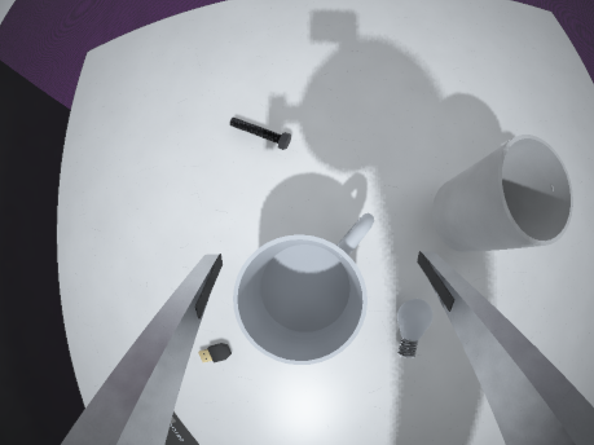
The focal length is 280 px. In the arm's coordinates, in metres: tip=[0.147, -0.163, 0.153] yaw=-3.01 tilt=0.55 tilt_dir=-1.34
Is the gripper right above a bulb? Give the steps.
Bulb: at (413, 325)
Spot straight below the gripper: (320, 258)
Gap right in the image ~ 0.076 m
Gap up in the image ~ -0.059 m
Image right, in the arm's axes = (cos(yaw), sin(yaw)) = (cos(-3.01), sin(-3.01)) = (-0.991, -0.131)
Image up, in the arm's axes = (-sin(yaw), cos(yaw)) = (0.131, -0.991)
Move = gap right * image right + gap up * image up = 0.076 * (-0.991, -0.131) + (-0.059) * (0.131, -0.991) = (-0.083, 0.049) m
Goal = tip + move = (0.147, -0.163) + (-0.083, 0.049) = (0.064, -0.114) m
Length of the move = sqrt((-0.083)**2 + 0.049**2) = 0.096 m
Lined up (within 0.02 m)? 0.096 >= 0.02, so no
